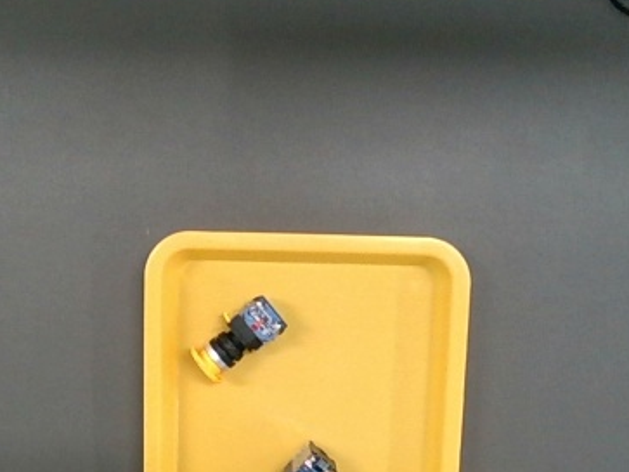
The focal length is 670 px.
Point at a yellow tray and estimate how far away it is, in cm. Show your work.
Position in the image: (361, 379)
Endpoints: (146, 423), (459, 433)
Size in the image = √((459 - 146)² + (433 - 423)²) = 313 px
True size ≈ 26.7 cm
Distance = focal length · true size / size in the image = 670 · 26.7 / 313 = 57.2 cm
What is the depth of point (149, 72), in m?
0.568
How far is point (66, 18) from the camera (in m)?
0.568
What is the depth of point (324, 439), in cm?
59.5
